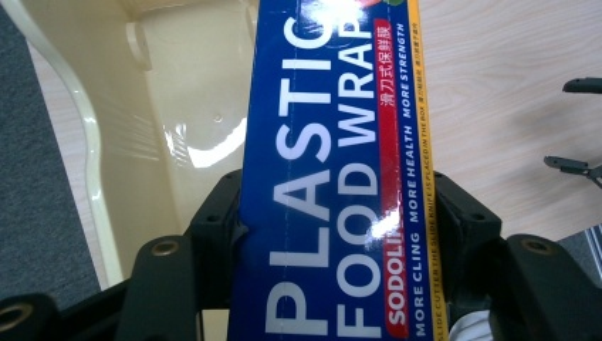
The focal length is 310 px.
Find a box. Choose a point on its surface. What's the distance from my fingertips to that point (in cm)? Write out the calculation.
Where the fingertips would meet: pixel (327, 191), depth ~ 11.4 cm
Box: pixel (337, 277), depth ~ 7.9 cm
Forward = object depth - fingertip depth = 7.9 - 11.4 = -3.5 cm
Right of the fingertips ~ 0.0 cm
Down from the fingertips ~ 2.0 cm
Total distance = sqrt(forward**2 + right**2 + down**2) = sqrt((-3.5)**2 + 0.0**2 + 2.0**2) = 4.0 cm
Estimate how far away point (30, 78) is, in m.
0.967
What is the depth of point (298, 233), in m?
0.082
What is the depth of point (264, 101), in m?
0.093
